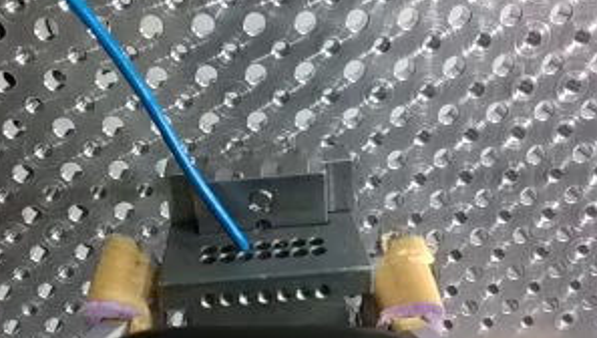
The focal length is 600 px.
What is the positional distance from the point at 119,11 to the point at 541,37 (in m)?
0.166

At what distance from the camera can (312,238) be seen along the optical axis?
136 millimetres

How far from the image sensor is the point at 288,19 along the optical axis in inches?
9.23

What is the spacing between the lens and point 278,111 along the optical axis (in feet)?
0.818

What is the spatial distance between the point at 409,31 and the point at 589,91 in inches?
3.25

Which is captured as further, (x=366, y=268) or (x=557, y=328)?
(x=557, y=328)

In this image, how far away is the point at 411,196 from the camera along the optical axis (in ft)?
0.892

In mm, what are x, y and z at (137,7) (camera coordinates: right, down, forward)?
(-61, -61, 227)

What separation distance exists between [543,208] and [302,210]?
18.4 centimetres

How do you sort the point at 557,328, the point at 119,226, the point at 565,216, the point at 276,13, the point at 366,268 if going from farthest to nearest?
the point at 557,328
the point at 565,216
the point at 119,226
the point at 276,13
the point at 366,268

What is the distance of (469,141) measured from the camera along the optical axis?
0.265 m

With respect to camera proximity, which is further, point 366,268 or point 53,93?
point 53,93

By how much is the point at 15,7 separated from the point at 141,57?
5.0 cm

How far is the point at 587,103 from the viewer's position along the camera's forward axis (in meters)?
0.264

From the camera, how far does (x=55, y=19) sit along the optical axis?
225 millimetres

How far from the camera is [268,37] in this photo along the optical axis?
0.775 feet

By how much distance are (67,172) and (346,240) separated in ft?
0.524

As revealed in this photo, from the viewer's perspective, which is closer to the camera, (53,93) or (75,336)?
(53,93)

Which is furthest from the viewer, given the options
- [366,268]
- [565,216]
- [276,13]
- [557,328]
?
[557,328]

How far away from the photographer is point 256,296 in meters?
0.130

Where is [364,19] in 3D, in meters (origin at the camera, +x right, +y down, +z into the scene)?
(0.026, -0.058, 0.238)

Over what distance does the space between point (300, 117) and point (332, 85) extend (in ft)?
0.061

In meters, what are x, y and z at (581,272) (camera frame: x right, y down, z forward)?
(0.135, 0.050, 0.301)
